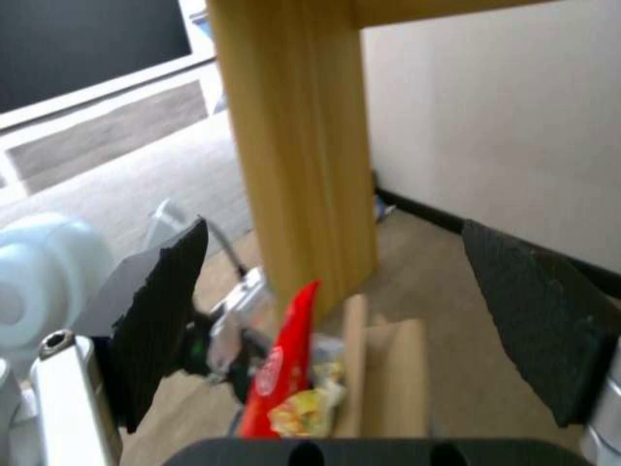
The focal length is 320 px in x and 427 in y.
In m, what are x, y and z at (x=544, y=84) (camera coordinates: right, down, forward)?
(0.586, -0.281, 0.784)

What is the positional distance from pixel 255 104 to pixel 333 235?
1.257 feet

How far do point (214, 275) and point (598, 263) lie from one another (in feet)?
4.11

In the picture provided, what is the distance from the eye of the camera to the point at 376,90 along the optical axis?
123.7cm

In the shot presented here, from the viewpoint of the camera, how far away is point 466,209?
1.08 metres

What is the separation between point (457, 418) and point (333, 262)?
1.476 ft

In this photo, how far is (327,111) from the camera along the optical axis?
0.83 m

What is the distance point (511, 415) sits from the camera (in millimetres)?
685

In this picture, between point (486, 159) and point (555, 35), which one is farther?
point (486, 159)

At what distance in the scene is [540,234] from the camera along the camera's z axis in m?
0.91

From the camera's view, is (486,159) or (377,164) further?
(377,164)

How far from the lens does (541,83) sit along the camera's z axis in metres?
0.79

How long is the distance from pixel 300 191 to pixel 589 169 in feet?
2.36

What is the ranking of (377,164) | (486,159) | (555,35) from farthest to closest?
(377,164) > (486,159) > (555,35)

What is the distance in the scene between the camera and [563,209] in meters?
0.84

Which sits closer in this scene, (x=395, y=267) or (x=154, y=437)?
(x=154, y=437)

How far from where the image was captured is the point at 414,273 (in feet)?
3.46

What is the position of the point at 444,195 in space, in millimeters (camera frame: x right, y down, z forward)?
(481, -102, 1140)

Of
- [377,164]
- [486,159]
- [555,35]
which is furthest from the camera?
[377,164]

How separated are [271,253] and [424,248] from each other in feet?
1.94

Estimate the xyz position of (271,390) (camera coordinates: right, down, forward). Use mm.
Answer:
(-36, 106, 281)

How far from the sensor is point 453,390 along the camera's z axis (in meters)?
0.75

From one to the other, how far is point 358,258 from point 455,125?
0.45m
